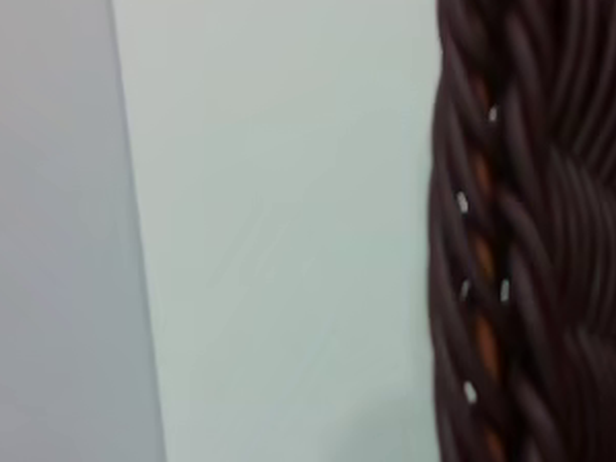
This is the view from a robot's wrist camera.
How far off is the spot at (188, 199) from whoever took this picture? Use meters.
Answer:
0.339 m
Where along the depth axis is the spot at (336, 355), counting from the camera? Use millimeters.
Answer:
322 mm
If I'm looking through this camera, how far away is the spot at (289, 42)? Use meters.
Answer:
0.339 m
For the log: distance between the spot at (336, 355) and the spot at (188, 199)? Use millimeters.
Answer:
59 mm
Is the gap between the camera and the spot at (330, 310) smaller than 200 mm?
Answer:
Nope
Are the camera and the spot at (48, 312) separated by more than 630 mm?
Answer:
Nope
